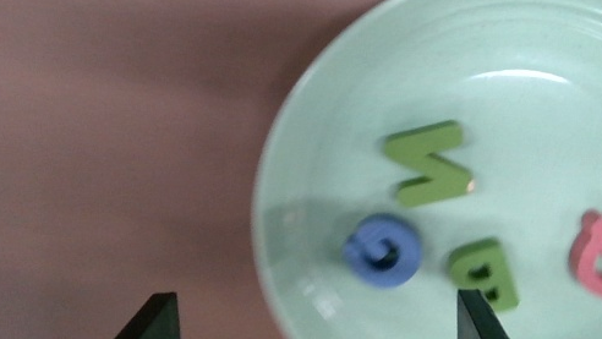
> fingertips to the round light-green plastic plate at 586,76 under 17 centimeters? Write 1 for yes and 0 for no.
1
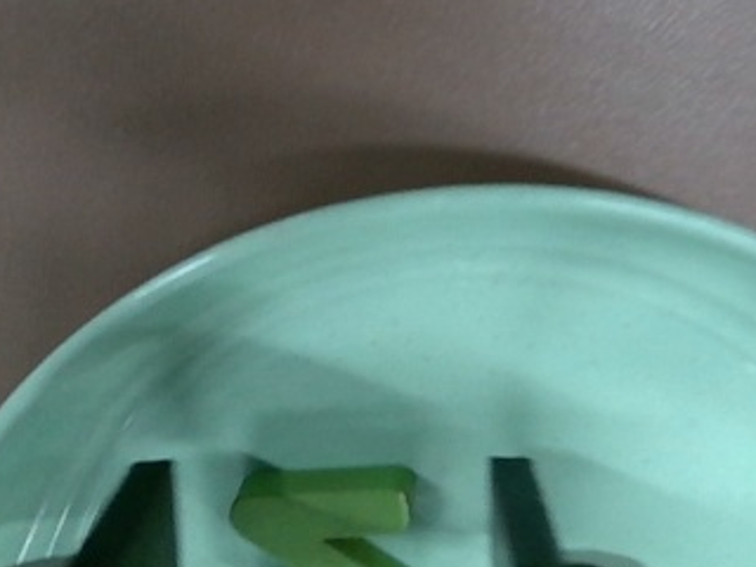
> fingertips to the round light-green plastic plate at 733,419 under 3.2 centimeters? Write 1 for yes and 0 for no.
0
